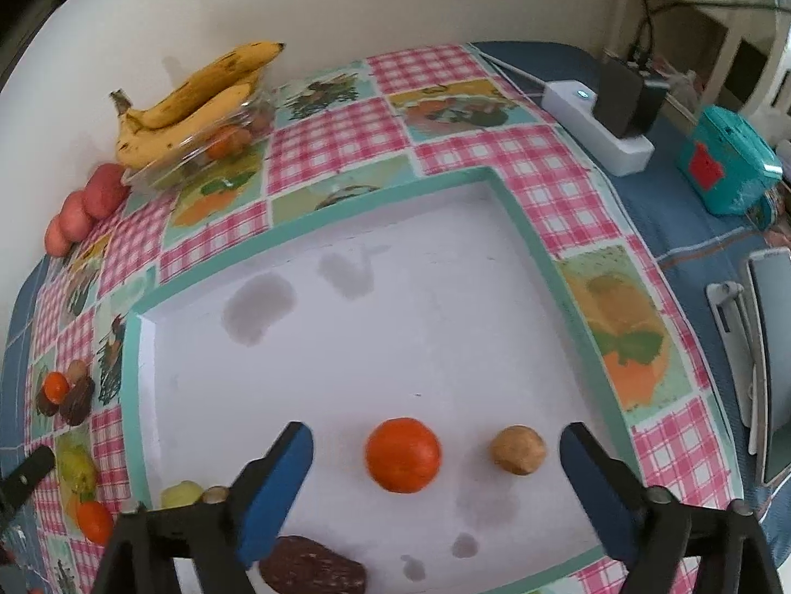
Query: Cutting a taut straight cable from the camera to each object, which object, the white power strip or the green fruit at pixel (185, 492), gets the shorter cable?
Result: the green fruit
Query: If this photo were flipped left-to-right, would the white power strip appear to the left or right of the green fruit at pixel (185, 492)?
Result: left
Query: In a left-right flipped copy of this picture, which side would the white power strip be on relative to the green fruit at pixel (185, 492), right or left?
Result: left
